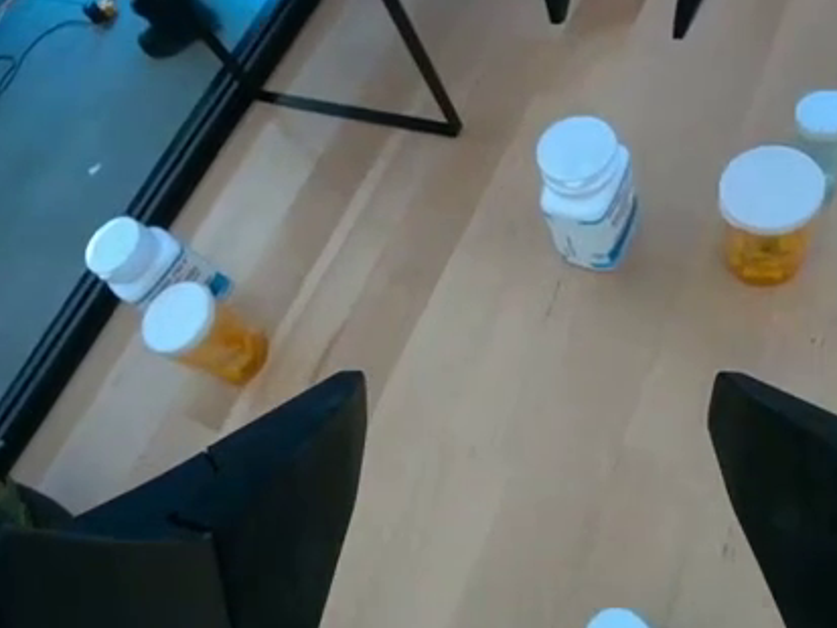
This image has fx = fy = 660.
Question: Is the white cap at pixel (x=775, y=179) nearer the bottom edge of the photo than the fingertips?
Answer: no

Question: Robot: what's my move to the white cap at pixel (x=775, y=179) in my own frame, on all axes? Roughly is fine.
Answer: right by 13 cm, up by 0 cm, forward by 21 cm

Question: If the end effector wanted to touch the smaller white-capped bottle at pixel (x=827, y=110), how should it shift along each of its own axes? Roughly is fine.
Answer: right by 16 cm, up by 3 cm, forward by 23 cm

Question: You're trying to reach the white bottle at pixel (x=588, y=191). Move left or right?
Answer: right

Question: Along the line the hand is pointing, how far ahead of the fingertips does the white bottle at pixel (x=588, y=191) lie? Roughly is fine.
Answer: ~22 cm

